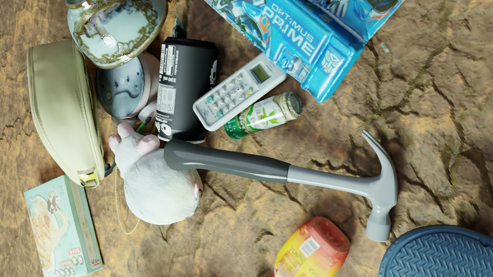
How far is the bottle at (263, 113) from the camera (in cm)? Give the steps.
Opposite edges: (224, 129), (300, 101)
Actual size ~ 11.1 cm
Apparent size = sqrt((300 - 224)**2 + (129 - 101)**2) = 81 px
Focal length ~ 420 px
Distance = focal length * actual size / apparent size = 420 * 11.1 / 81 = 57.6 cm
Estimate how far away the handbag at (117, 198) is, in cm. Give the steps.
Opposite edges: (114, 169), (138, 225)
Actual size ~ 10.6 cm
Apparent size = sqrt((138 - 114)**2 + (225 - 169)**2) = 61 px
Distance = focal length * actual size / apparent size = 420 * 10.6 / 61 = 73.0 cm
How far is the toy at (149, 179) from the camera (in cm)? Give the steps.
Opposite edges: (108, 139), (194, 212)
Actual size ~ 17.4 cm
Apparent size = sqrt((194 - 108)**2 + (212 - 139)**2) = 113 px
Distance = focal length * actual size / apparent size = 420 * 17.4 / 113 = 64.7 cm
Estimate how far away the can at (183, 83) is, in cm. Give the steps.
Opposite edges: (189, 38), (181, 140)
Actual size ~ 14.8 cm
Apparent size = sqrt((189 - 181)**2 + (140 - 38)**2) = 102 px
Distance = focal length * actual size / apparent size = 420 * 14.8 / 102 = 60.9 cm
